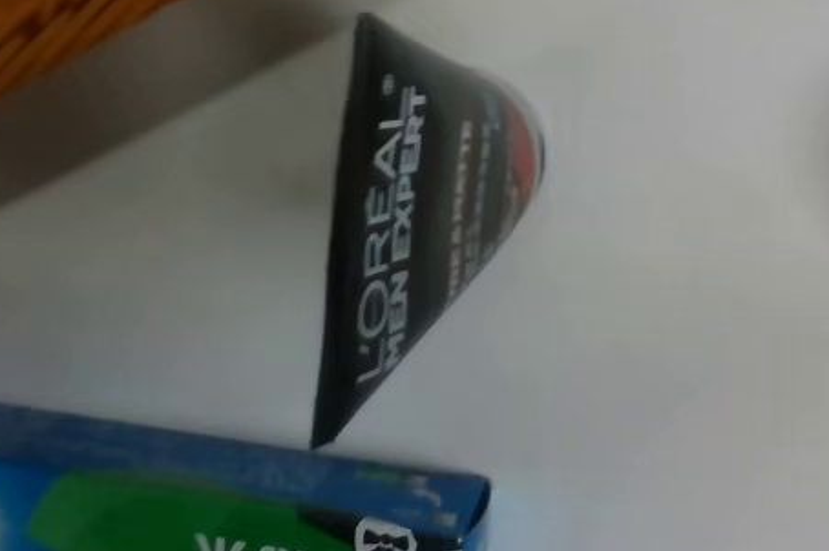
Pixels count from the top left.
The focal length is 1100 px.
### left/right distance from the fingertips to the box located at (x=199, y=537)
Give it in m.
0.05 metres left.

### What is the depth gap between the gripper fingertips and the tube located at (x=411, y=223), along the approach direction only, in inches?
4 inches.

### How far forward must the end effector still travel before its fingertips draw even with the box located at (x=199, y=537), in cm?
14 centimetres.

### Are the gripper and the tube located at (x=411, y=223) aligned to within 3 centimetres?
Yes.

